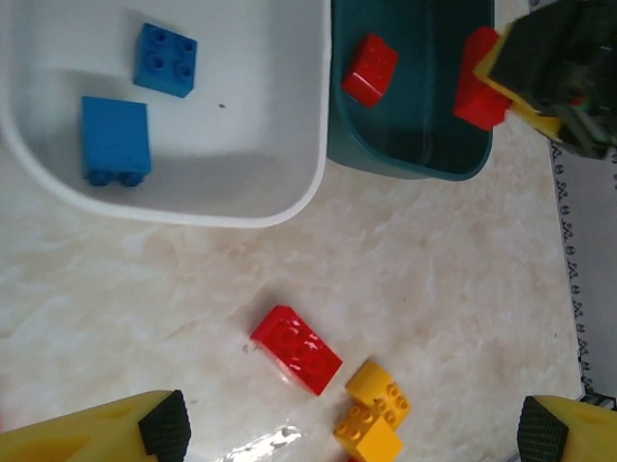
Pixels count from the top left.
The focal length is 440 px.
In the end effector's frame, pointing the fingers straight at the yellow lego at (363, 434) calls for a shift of 0.01m right and 0.19m down.
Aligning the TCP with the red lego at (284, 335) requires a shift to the left.
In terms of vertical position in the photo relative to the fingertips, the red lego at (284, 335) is further up.
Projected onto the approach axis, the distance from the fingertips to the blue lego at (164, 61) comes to 0.21m.
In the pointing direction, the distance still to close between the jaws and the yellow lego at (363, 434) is 0.17m.
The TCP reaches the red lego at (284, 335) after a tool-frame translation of 0.05m left, 0.11m down and 0.18m forward.
